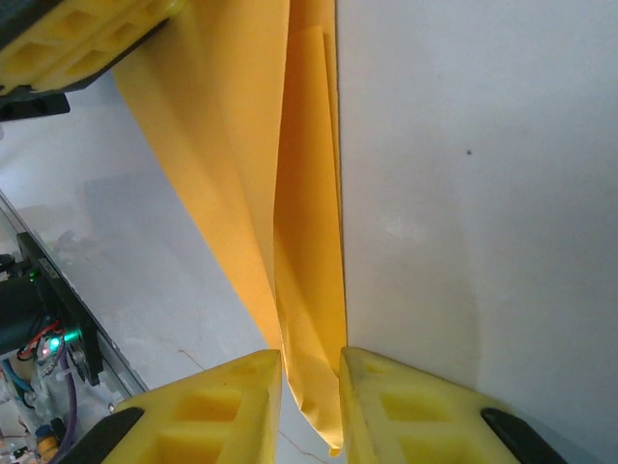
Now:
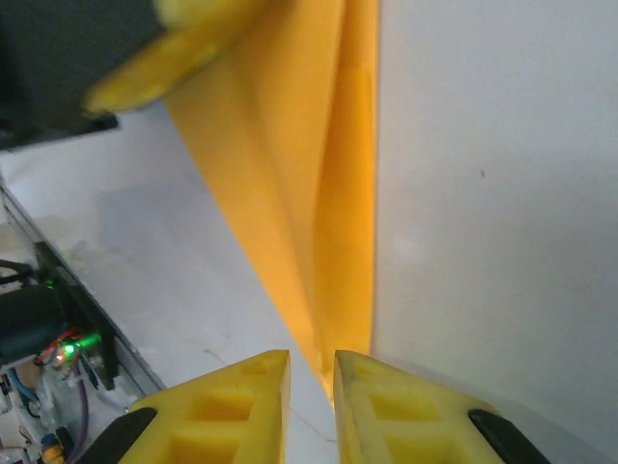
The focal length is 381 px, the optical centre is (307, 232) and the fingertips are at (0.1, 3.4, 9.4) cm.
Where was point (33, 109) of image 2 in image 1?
out of view
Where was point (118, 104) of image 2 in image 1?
[44, 82]
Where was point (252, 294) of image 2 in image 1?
[221, 292]
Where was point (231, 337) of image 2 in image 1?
[203, 337]
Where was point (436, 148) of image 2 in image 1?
[412, 119]
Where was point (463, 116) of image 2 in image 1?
[444, 78]
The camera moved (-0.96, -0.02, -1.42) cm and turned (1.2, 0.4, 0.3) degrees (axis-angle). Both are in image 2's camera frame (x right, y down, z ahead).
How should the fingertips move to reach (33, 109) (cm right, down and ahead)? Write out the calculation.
In image 1: out of view, so can't triangulate
Depth by eye ≈ 7.5 cm
Right of the camera = (x - centre x) · depth / focal length = (33 - 307) · 7.5 / 381 = -5.4 cm
Down from the camera = (y - centre y) · depth / focal length = (109 - 232) · 7.5 / 381 = -2.4 cm
Offset = (right, down, depth) - fingertips = (-5.4, -2.4, 7.5) - (0.1, 3.4, 9.4) = (-5.5, -5.8, -1.9) cm
Between the fingers? no
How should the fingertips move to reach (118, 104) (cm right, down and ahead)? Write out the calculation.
In image 1: (44, 82)
Lens distortion: small
Without the rotation = (44, 82) rotated by (-1.2, -0.4, -0.3) degrees = (41, 92)
Disparity in x = 41 - 118 = -77 px
Pixels from centre = 41 - 307 = -266 px
Depth = (focal length · move right - pixels from centre · move ahead) / disparity = (381 · (-0.96) - (-266) · (-1.42)) / (-77) = (-365.76 - 377.72) / (-77) = -743.48 / (-77) = 9.7 cm
Right of the camera = (x - centre x) · depth / focal length = (118 - 307) · 9.7 / 381 = -4.8 cm
Down from the camera = (y - centre y) · depth / focal length = (104 - 232) · 9.7 / 381 = -3.3 cm
Offset = (right, down, depth) - fingertips = (-4.8, -3.3, 9.7) - (0.1, 3.4, 9.4) = (-4.9, -6.7, 0.3) cm
Between the fingers? no
